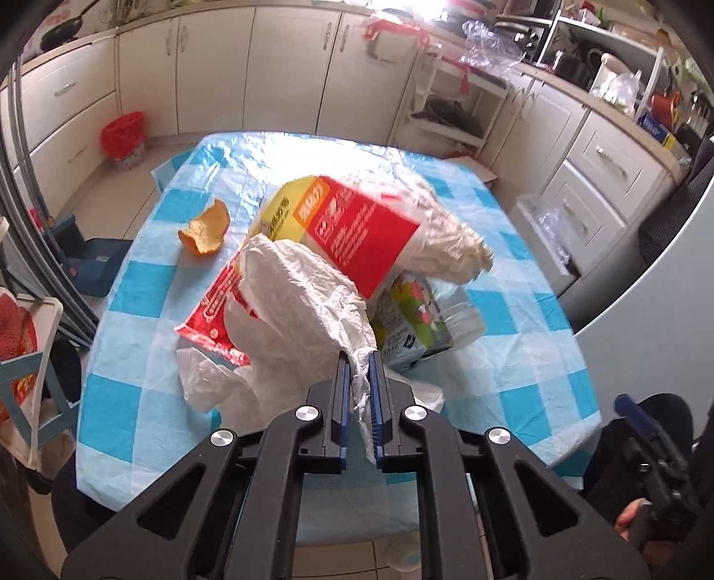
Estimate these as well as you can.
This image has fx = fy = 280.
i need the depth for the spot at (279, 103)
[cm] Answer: 103.4
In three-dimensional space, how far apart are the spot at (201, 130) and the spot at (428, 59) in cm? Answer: 111.3
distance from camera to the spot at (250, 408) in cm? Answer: 13.7
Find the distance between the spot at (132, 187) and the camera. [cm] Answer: 84.3
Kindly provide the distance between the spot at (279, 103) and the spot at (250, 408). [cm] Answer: 132.8
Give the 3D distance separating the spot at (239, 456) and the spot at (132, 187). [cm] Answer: 131.8
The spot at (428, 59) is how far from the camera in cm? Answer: 79.2
